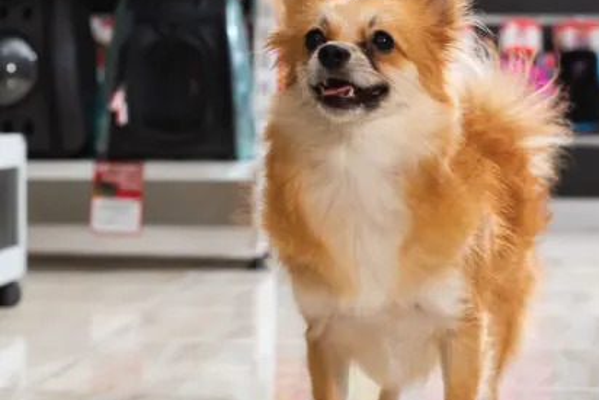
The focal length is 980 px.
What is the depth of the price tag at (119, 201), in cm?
325.0
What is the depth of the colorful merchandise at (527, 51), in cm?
474.6
